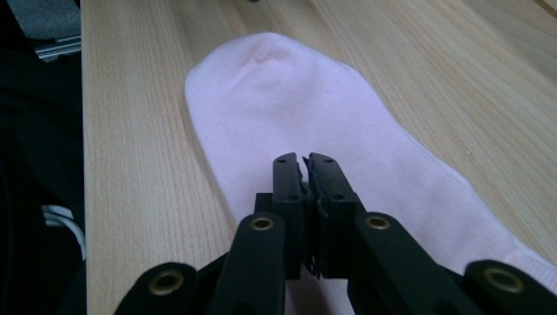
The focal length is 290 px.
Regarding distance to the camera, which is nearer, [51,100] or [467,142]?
[467,142]

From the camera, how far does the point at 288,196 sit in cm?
7.0

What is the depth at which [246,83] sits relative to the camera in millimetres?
133

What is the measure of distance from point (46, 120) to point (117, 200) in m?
0.12

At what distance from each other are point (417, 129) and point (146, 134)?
124 millimetres

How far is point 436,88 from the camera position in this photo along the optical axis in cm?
14.4

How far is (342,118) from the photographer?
12.8cm

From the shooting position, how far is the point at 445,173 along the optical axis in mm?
116

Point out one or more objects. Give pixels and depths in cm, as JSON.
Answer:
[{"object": "sock", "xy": [283, 99], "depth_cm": 13.1}]

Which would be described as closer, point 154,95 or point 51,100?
point 154,95

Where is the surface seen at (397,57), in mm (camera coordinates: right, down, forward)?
(65, -55, 155)

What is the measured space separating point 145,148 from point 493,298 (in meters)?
0.13

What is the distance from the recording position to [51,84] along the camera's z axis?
213mm

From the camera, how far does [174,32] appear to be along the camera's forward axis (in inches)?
6.49

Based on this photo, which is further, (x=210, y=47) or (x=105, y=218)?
(x=210, y=47)

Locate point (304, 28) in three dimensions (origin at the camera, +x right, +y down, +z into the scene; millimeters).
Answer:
(15, -76, 167)

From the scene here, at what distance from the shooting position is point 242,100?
5.17 inches

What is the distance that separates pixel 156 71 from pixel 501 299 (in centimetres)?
15.9
